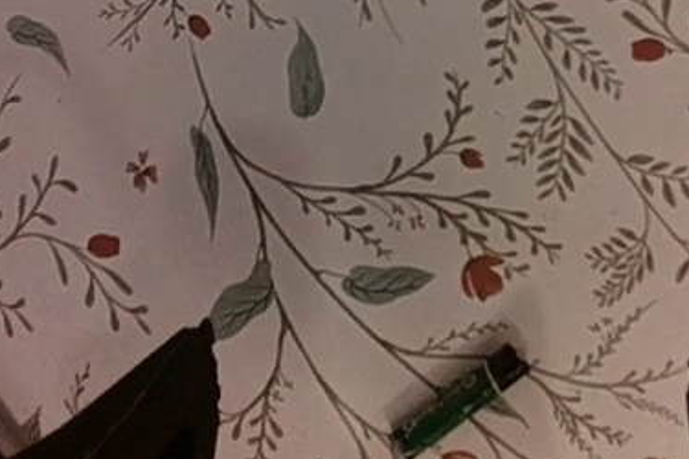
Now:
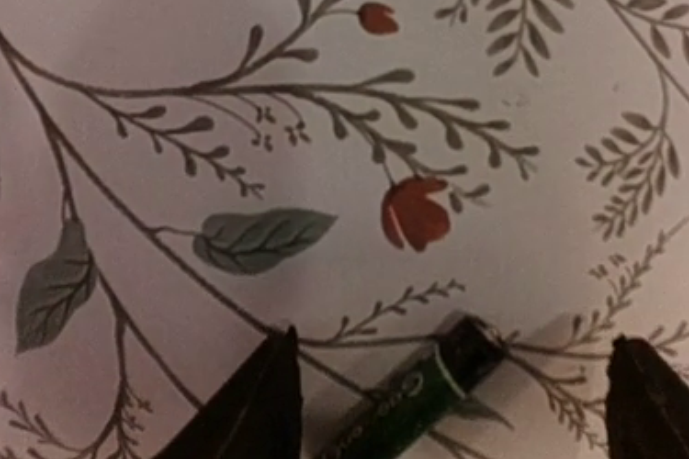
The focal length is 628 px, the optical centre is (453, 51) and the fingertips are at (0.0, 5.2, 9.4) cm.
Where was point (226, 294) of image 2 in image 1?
[359, 316]
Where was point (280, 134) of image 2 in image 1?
[406, 222]
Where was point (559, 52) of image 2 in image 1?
[580, 187]
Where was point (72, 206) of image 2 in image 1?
[265, 252]
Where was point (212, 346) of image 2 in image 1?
[342, 348]
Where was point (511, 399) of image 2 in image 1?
[528, 405]
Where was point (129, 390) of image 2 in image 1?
[280, 373]
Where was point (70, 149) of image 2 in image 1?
[269, 217]
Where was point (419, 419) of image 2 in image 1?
[469, 405]
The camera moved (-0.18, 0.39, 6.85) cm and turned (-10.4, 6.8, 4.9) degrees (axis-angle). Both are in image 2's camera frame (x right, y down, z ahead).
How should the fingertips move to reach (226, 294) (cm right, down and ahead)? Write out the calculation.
Same point in image 1: (359, 316)
Lens distortion: noticeable, but triangulation still works here
Without the rotation = (359, 316) rotated by (10.4, -6.8, -4.9) degrees = (306, 204)
Parallax in y = 204 - 294 = -90 px
Pixels from centre = 204 - 51 = 153 px
Depth = (focal length * move down - pixels from centre * move ahead) / parallax = (628 * 0.39 - 153 * 6.85) / (-90) = (244.92 - 1048.05) / (-90) = -803.13 / (-90) = 8.9 cm
Right of the camera ~ -3.6 cm
Down from the camera ~ 3.8 cm
Offset = (right, down, depth) - fingertips = (-3.6, 3.8, 8.9) - (0.0, 5.2, 9.4) = (-3.6, -1.4, -0.5) cm
Between the fingers? maybe
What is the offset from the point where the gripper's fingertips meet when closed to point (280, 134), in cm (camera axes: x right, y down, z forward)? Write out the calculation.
Same point in image 1: (406, 222)
Lens distortion: small
Without the rotation = (406, 222) rotated by (10.4, -6.8, -4.9) degrees = (343, 112)
Parallax in x = 343 - 280 = 63 px
Pixels from centre = 343 - 453 = -110 px
Depth = (focal length * move right - pixels from centre * move ahead) / parallax = (628 * (-0.18) - (-110) * 6.85) / 63 = (-113.04 - (-753.5)) / 63 = 640.46 / 63 = 10.2 cm
Right of the camera = (x - centre x) * depth / focal length = (280 - 453) * 10.2 / 628 = -2.8 cm
Down from the camera = (y - centre y) * depth / focal length = (134 - 51) * 10.2 / 628 = 1.3 cm
Offset = (right, down, depth) - fingertips = (-2.8, 1.3, 10.2) - (0.0, 5.2, 9.4) = (-2.8, -3.9, 0.8) cm
Between the fingers? no
